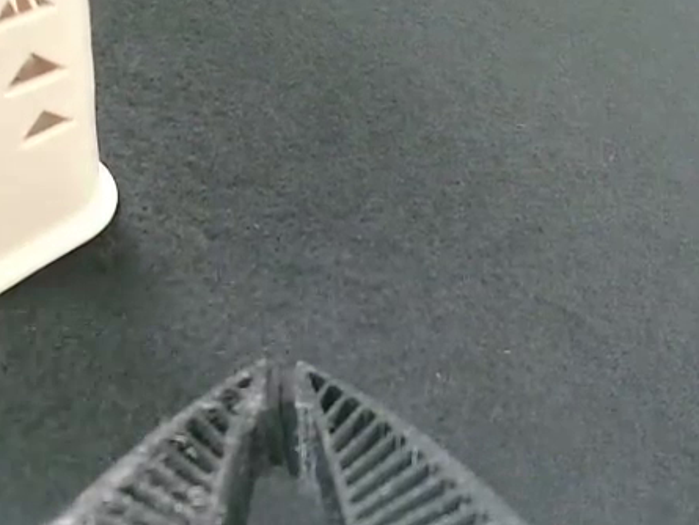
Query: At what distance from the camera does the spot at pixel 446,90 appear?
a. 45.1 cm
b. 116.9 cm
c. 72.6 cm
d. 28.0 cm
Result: d.
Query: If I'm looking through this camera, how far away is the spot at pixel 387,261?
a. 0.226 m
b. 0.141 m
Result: a.
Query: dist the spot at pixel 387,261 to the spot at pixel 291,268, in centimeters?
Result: 3.1 cm
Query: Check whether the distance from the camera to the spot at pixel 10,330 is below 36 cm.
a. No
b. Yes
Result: b.
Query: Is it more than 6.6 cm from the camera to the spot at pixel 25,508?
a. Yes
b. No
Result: a.
